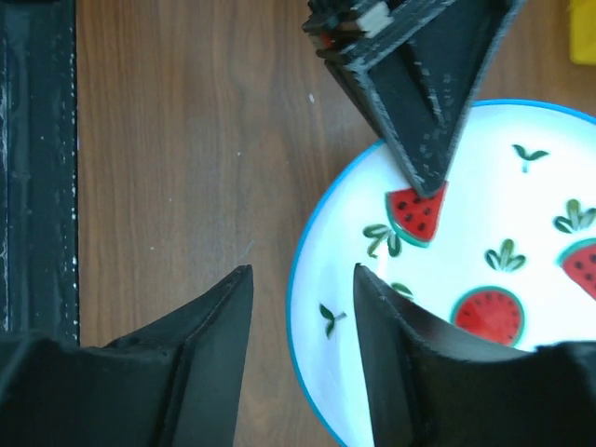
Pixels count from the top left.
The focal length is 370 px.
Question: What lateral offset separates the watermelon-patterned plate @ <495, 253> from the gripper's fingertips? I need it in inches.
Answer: Probably 4.0 inches to the right.

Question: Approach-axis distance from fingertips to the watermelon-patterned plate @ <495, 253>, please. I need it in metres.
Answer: It's 0.031 metres.

